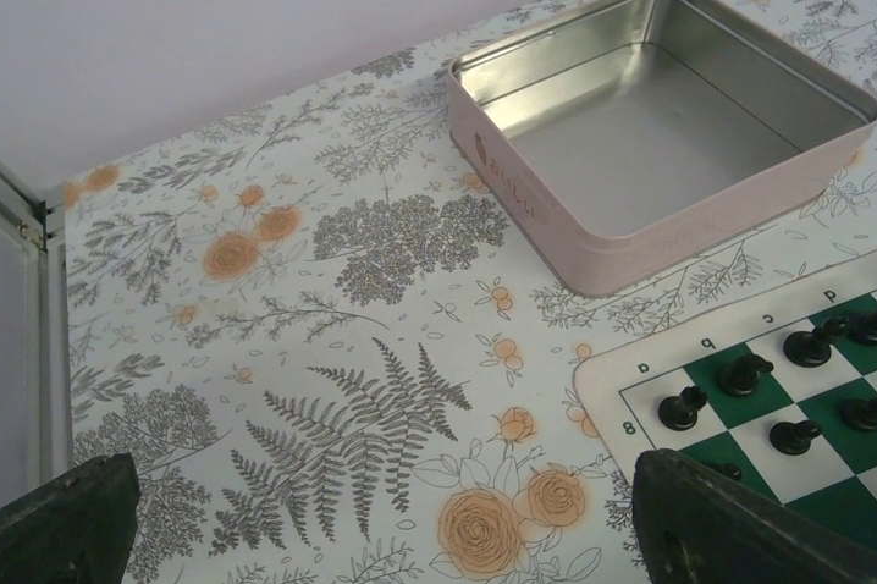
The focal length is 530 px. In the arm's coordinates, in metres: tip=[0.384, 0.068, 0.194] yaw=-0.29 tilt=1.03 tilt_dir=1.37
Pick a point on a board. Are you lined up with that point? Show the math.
Board: at (828, 483)
Spot straight below the gripper: (444, 578)
Offset right in the picture ~ 0.179 m
Offset up in the picture ~ 0.036 m
Picture right, in the arm's axes = (cos(yaw), sin(yaw)) = (cos(-0.29), sin(-0.29)) = (0.958, -0.286)
Picture up, in the arm's axes = (-sin(yaw), cos(yaw)) = (0.286, 0.958)
Move = offset right * picture right + offset up * picture up = 0.179 * (0.958, -0.286) + 0.036 * (0.286, 0.958) = (0.182, -0.017) m
Target = tip + move = (0.384, 0.068) + (0.182, -0.017) = (0.566, 0.051) m
Length of the move = sqrt(0.182**2 + (-0.017)**2) = 0.183 m
Lined up (within 0.02 m)? 0.183 >= 0.02, so no
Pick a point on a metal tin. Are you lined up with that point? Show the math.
Metal tin: at (652, 127)
Spot straight below the gripper: (444, 578)
Offset right in the picture ~ 0.168 m
Offset up in the picture ~ 0.279 m
Picture right, in the arm's axes = (cos(yaw), sin(yaw)) = (cos(-0.29), sin(-0.29)) = (0.958, -0.286)
Picture up, in the arm's axes = (-sin(yaw), cos(yaw)) = (0.286, 0.958)
Move = offset right * picture right + offset up * picture up = 0.168 * (0.958, -0.286) + 0.279 * (0.286, 0.958) = (0.241, 0.219) m
Target = tip + move = (0.384, 0.068) + (0.241, 0.219) = (0.625, 0.287) m
Length of the move = sqrt(0.241**2 + 0.219**2) = 0.326 m
Lined up (within 0.02 m)? 0.326 >= 0.02, so no
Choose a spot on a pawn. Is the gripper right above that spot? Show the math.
Pawn: at (677, 408)
Spot straight below the gripper: (444, 578)
Offset right in the picture ~ 0.120 m
Offset up in the picture ~ 0.070 m
Picture right, in the arm's axes = (cos(yaw), sin(yaw)) = (cos(-0.29), sin(-0.29)) = (0.958, -0.286)
Picture up, in the arm's axes = (-sin(yaw), cos(yaw)) = (0.286, 0.958)
Move = offset right * picture right + offset up * picture up = 0.120 * (0.958, -0.286) + 0.070 * (0.286, 0.958) = (0.135, 0.033) m
Target = tip + move = (0.384, 0.068) + (0.135, 0.033) = (0.519, 0.101) m
Length of the move = sqrt(0.135**2 + 0.033**2) = 0.139 m
Lined up (within 0.02 m)? 0.139 >= 0.02, so no
